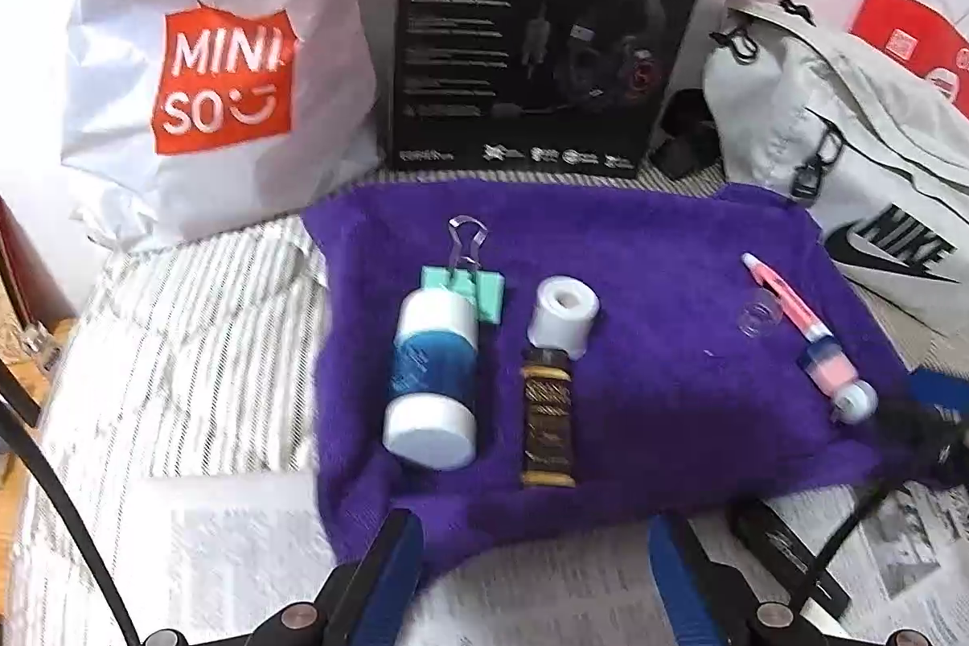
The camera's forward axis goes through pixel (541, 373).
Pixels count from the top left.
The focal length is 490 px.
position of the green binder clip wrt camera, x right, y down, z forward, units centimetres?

[-3.9, -6.2, 25.2]

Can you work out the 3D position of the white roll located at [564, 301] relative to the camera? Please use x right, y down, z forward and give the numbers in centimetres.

[1.5, -4.7, 24.7]

